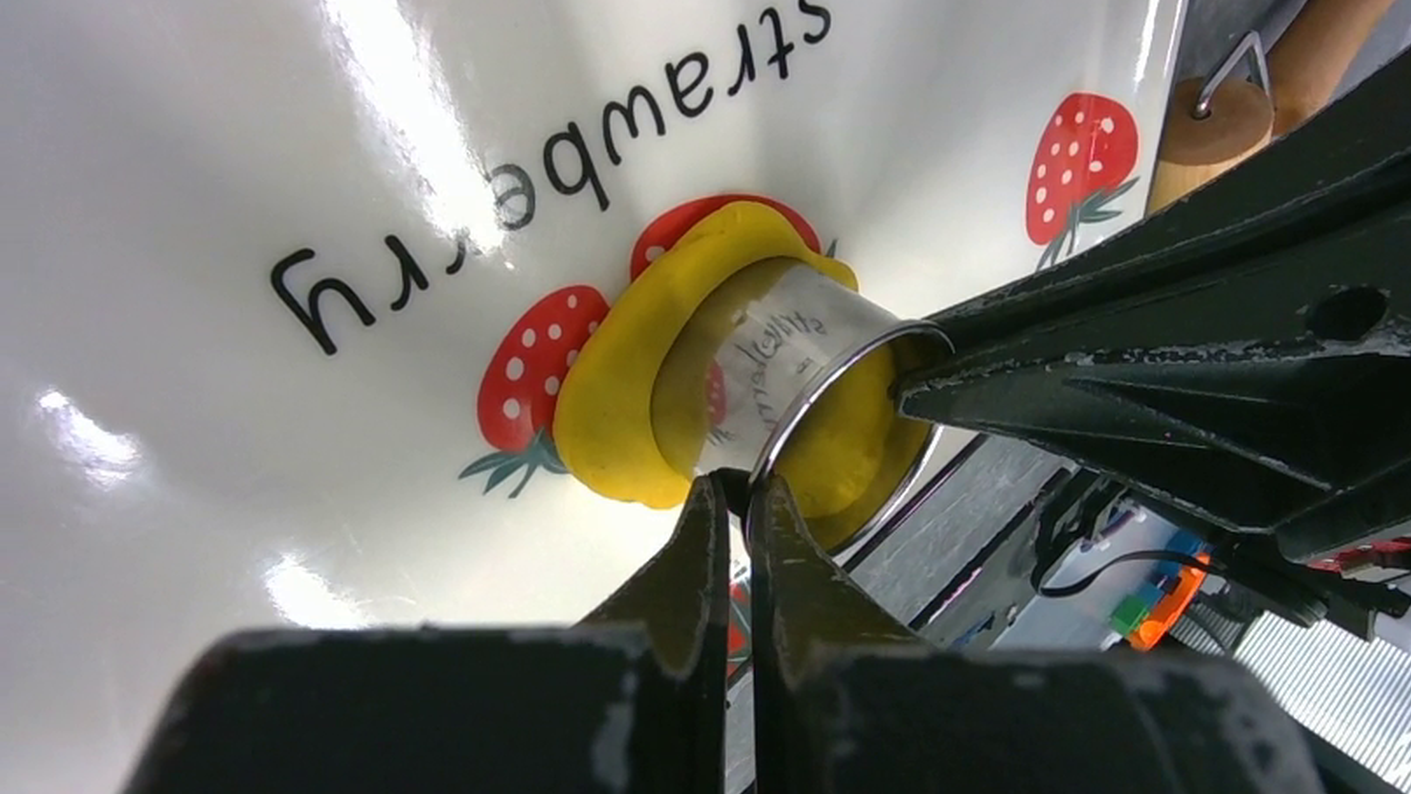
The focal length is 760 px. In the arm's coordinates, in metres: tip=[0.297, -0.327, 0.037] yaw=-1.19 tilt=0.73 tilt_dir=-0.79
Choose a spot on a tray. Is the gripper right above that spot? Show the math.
Tray: at (264, 147)
Spot straight below the gripper: (695, 449)
Offset right in the picture ≈ -0.056 m
Offset up in the picture ≈ 0.072 m
Picture right, in the arm's axes = (cos(yaw), sin(yaw)) = (cos(-1.19), sin(-1.19)) = (0.372, -0.928)
Picture up, in the arm's axes = (-sin(yaw), cos(yaw)) = (0.928, 0.372)
Move = offset right * picture right + offset up * picture up = -0.056 * (0.372, -0.928) + 0.072 * (0.928, 0.372) = (0.046, 0.079) m
New position = tip + move = (0.297, -0.327) + (0.046, 0.079) = (0.343, -0.248) m
Length of the move = sqrt(0.046^2 + 0.079^2) = 0.091 m
Lined up (within 0.02 m)? 0.091 >= 0.02, so no
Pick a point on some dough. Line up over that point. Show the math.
Dough: at (602, 394)
Spot straight below the gripper: (695, 449)
Offset right in the picture ≈ -0.016 m
Offset up in the picture ≈ 0.017 m
Picture right, in the arm's axes = (cos(yaw), sin(yaw)) = (cos(-1.19), sin(-1.19)) = (0.372, -0.928)
Picture up, in the arm's axes = (-sin(yaw), cos(yaw)) = (0.928, 0.372)
Move = offset right * picture right + offset up * picture up = -0.016 * (0.372, -0.928) + 0.017 * (0.928, 0.372) = (0.010, 0.021) m
New position = tip + move = (0.297, -0.327) + (0.010, 0.021) = (0.307, -0.306) m
Length of the move = sqrt(0.010^2 + 0.021^2) = 0.023 m
Lined up to begin with (within 0.02 m)? 0.023 >= 0.02, so no
